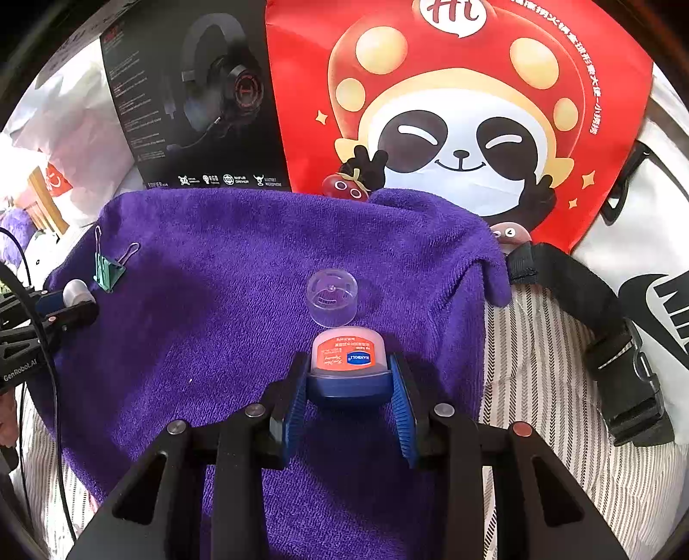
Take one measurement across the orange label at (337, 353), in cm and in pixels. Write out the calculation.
Actual size ≈ 2.4 cm
Edge pixels: (317, 353), (374, 353)
Apparent size = 374 − 317 = 57 px
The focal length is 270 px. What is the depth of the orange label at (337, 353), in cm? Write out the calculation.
Depth = focal length × actual size ÷ apparent size = 270 × 2.4 ÷ 57 = 11.4 cm
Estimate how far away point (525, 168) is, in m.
0.117
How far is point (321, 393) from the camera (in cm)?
9.7
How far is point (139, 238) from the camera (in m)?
0.187
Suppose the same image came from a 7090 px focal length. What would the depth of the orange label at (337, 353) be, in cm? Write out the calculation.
Depth = focal length × actual size ÷ apparent size = 7090 × 2.4 ÷ 57 = 298.5 cm
